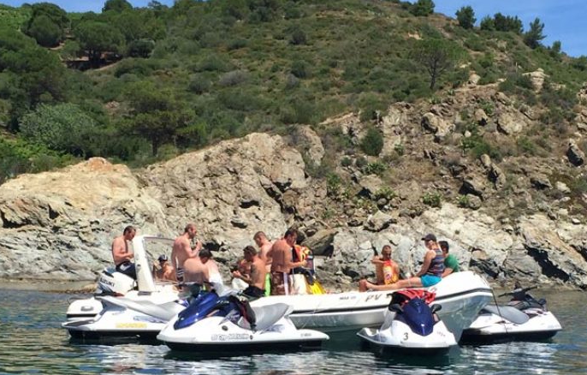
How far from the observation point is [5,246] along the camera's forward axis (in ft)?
122

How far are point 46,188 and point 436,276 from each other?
26.5 m

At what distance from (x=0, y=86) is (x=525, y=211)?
41.1m

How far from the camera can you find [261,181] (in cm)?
4502

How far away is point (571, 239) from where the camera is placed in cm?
4204

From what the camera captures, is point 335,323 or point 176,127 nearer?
point 335,323

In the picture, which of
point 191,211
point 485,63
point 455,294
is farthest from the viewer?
point 485,63

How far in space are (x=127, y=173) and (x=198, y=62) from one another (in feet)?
108

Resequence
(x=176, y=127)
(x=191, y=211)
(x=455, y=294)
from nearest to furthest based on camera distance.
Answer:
(x=455, y=294)
(x=191, y=211)
(x=176, y=127)

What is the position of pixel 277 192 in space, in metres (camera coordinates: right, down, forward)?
(-0.83, 0.25, 45.26)

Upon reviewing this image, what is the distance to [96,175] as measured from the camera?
41.6 metres

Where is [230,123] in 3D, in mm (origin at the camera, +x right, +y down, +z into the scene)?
(-3998, -4057, 54966)

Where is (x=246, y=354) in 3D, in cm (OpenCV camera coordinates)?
(-85, 298, 1548)

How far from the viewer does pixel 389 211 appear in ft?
145

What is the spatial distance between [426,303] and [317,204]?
29.6 meters

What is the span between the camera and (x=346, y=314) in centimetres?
1721

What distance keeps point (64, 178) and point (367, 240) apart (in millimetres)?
14538

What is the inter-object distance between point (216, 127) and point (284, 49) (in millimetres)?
25996

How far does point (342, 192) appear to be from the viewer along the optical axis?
45.5m

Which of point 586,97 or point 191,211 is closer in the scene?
point 191,211

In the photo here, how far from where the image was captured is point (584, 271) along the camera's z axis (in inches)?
1580

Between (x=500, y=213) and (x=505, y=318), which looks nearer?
(x=505, y=318)

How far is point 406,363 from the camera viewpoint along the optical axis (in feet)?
48.8
